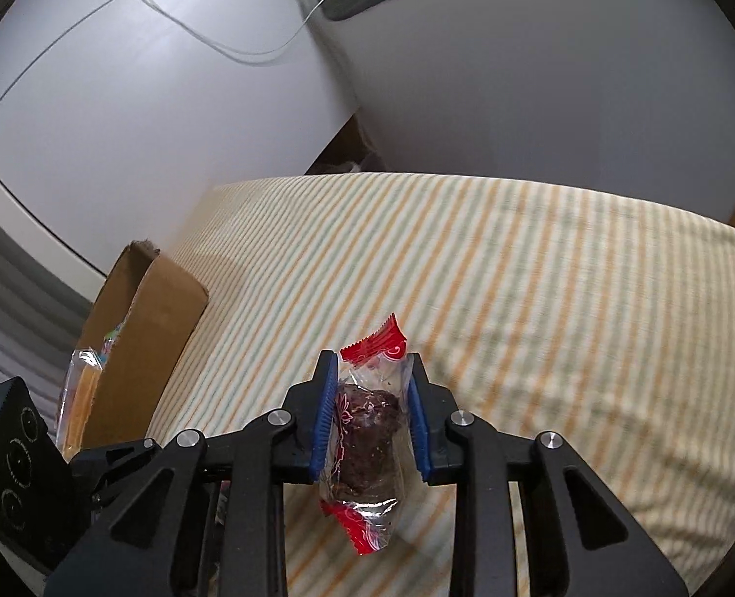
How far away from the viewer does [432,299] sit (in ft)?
0.474

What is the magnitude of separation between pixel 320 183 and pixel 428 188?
3.94 inches

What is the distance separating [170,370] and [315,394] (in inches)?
7.67

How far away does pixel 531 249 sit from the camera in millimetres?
132

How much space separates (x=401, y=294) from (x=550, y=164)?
577 millimetres

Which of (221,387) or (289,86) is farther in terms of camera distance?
(289,86)

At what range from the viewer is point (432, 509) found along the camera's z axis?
0.097 metres

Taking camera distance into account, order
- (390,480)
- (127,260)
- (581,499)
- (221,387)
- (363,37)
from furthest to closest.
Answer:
(363,37) → (127,260) → (221,387) → (390,480) → (581,499)

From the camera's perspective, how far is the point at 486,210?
15.5cm

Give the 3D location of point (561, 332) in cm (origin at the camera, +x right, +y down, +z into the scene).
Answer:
(8.3, 1.5, 10.9)

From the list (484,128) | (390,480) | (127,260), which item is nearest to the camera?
(390,480)

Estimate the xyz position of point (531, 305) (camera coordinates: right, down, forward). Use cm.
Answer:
(7.3, 0.4, 12.1)

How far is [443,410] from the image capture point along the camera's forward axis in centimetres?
8.1

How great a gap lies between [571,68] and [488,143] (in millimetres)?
263

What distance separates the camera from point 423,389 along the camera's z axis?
0.089m

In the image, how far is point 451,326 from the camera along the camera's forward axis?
0.438 feet

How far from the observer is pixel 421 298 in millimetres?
147

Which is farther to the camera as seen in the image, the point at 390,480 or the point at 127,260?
the point at 127,260

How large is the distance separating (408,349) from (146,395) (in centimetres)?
21.6

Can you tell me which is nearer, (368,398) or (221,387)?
(368,398)

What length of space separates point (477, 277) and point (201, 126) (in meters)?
0.443

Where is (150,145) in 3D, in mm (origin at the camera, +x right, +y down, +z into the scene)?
(-301, -207, 295)

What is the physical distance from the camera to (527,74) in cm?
35.7
